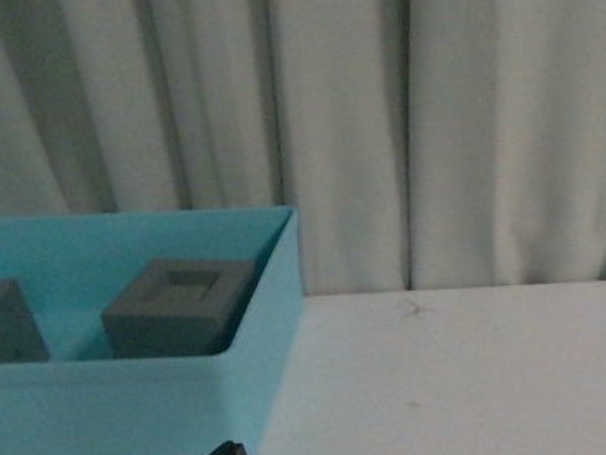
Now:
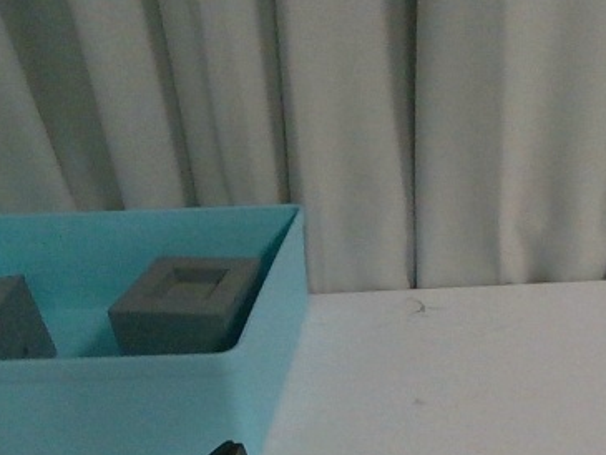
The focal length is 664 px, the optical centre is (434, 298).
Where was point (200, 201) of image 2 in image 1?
[193, 204]
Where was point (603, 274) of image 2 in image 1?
[598, 275]
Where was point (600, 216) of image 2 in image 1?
[594, 217]
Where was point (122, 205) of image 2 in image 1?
[115, 208]
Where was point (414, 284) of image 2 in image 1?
[408, 286]
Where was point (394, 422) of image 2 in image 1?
[388, 424]
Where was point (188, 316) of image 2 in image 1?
[181, 319]
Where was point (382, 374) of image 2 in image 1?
[377, 376]
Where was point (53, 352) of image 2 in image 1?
[47, 356]
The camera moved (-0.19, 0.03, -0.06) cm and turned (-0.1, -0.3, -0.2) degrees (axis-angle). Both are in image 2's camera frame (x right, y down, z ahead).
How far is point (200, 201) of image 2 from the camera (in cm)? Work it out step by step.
Same point in image 1: (193, 204)
Lens distortion: small
With the camera's turn undone = (193, 204) rotated by (0.1, 0.3, 0.2) degrees = (197, 202)
Disparity in x = 197 − 200 = -3 px, too small to triangulate
Depth by eye ≈ 61.2 cm
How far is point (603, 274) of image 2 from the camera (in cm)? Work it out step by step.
Same point in image 1: (598, 275)
Lens distortion: small
With the camera's turn undone = (598, 275) rotated by (0.1, 0.3, 0.2) degrees = (602, 274)
Disparity in x = 602 − 603 = -1 px, too small to triangulate
Depth by eye ≈ 68.7 cm
